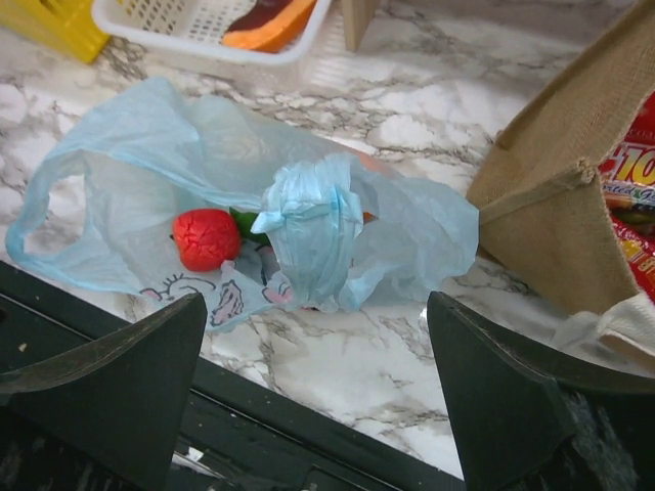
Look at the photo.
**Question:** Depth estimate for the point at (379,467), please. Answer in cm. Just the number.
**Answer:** 39.8

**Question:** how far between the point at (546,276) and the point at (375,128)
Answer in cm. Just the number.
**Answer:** 26.8

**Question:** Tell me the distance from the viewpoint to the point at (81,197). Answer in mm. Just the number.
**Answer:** 512

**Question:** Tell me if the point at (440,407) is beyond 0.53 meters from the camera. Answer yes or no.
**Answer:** No.

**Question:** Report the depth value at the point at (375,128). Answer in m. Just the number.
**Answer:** 0.492

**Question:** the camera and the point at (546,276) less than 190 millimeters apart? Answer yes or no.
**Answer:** No.

